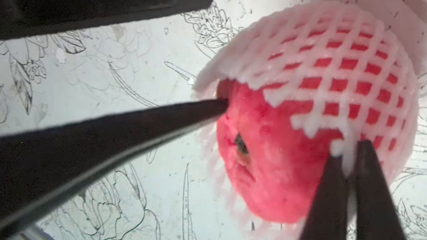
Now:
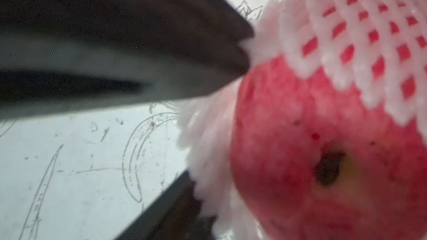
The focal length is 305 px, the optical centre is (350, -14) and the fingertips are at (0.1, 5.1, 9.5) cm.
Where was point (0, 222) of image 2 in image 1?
[168, 217]
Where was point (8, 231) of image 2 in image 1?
[175, 222]
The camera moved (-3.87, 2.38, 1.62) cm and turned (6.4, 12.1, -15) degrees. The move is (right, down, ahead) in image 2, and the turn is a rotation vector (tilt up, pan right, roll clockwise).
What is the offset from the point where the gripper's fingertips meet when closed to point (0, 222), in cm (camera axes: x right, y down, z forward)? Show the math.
Same point in image 1: (168, 217)
Lens distortion: small, but non-square pixels can throw off triangulation
Estimated depth ≈ 16.4 cm
Right of the camera ≈ -18.9 cm
Down from the camera ≈ 11.9 cm
Offset = (right, down, depth) − fingertips = (-18.9, 11.9, 16.4) − (0.1, 5.1, 9.5) = (-19.0, 6.8, 6.9) cm
Between the fingers? no
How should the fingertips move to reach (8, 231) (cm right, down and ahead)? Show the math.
Same point in image 1: (175, 222)
Lens distortion: small, but non-square pixels can throw off triangulation
Estimated depth ≈ 16.3 cm
Right of the camera ≈ -18.3 cm
Down from the camera ≈ 12.3 cm
Offset = (right, down, depth) − fingertips = (-18.3, 12.3, 16.3) − (0.1, 5.1, 9.5) = (-18.4, 7.2, 6.8) cm
Between the fingers? no
